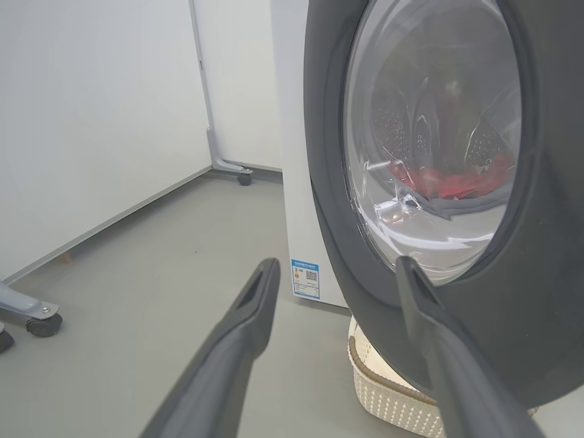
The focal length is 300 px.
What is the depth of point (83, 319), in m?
0.628
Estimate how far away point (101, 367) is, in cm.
53.7
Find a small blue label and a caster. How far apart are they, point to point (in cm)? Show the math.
Small blue label: at (303, 269), depth ≈ 68.2 cm
Caster: at (44, 327), depth ≈ 57.8 cm
Offset in the image plane ≈ 53.8 cm
Depth offset = 68.2 − 57.8 = 10.4 cm
Distance = √(offset in the image plane² + depth offset²) = √(53.8² + 10.4²) = 54.8 cm
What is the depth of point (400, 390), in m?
0.393
